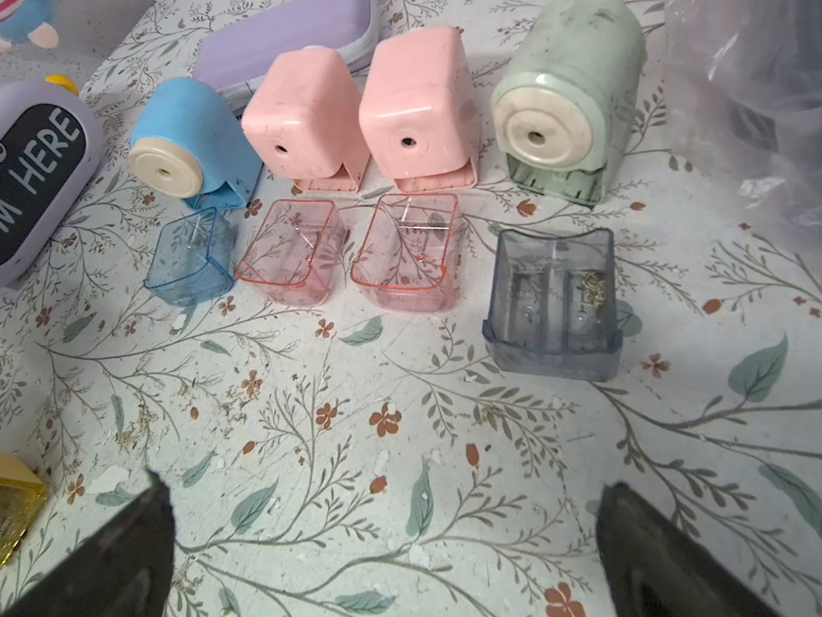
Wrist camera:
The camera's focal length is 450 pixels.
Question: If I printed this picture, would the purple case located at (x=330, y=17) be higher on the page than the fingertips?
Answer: Yes

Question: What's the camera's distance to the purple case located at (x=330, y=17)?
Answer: 372 mm

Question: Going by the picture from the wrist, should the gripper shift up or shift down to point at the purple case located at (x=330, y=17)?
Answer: Up

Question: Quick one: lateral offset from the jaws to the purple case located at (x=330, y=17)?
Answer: Left 52 mm

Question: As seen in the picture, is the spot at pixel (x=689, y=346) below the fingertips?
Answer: No

